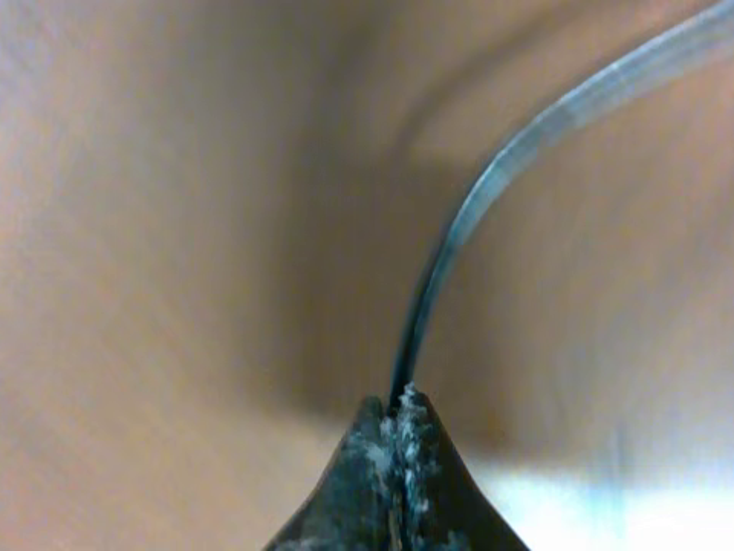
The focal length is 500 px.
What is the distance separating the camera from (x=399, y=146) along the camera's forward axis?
148mm

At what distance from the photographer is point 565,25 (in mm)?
136

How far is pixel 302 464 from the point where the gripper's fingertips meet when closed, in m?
0.06

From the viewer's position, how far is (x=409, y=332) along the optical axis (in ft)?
0.47

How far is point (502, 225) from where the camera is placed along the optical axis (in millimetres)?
137

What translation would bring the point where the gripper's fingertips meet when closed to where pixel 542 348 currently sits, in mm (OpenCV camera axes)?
(44, -15, 37)

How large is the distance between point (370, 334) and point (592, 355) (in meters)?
0.06

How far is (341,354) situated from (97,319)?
0.296 ft

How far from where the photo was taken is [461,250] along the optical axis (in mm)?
140

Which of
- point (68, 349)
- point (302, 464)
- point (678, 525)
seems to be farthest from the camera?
point (68, 349)

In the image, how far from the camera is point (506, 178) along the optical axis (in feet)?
0.45

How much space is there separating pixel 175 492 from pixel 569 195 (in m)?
0.15

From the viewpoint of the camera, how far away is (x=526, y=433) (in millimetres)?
131

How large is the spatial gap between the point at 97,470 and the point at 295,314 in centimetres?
8.9

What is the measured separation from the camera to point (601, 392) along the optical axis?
127 mm

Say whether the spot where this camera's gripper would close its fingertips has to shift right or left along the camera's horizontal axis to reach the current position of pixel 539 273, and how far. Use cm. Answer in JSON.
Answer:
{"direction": "right", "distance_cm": 4.4}

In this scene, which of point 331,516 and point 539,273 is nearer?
point 331,516

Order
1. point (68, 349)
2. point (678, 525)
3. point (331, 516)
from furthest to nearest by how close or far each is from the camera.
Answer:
point (68, 349), point (678, 525), point (331, 516)

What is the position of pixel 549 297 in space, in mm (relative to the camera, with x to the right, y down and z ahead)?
(49, 6, 132)

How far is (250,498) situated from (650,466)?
4.47 inches

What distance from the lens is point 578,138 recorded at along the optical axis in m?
0.13

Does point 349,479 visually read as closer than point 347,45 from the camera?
Yes

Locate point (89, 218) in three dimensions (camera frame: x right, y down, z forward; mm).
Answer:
(-98, -20, 179)

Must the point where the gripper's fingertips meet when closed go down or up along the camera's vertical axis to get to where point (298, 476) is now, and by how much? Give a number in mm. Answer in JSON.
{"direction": "down", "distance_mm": 26}

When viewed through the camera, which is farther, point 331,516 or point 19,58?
point 19,58

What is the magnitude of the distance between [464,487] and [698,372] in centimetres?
8.9

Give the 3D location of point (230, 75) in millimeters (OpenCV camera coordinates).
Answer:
(-45, -67, 166)
